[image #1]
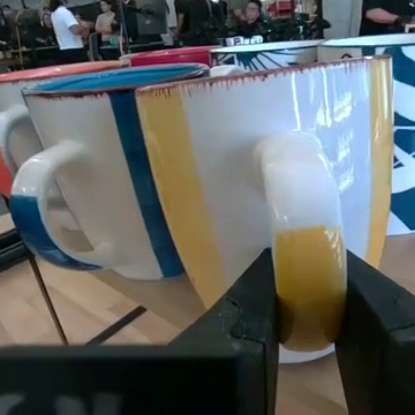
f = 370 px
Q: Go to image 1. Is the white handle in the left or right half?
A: Right
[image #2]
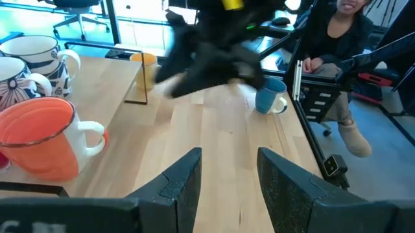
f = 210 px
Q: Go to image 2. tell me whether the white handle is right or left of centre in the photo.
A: Left
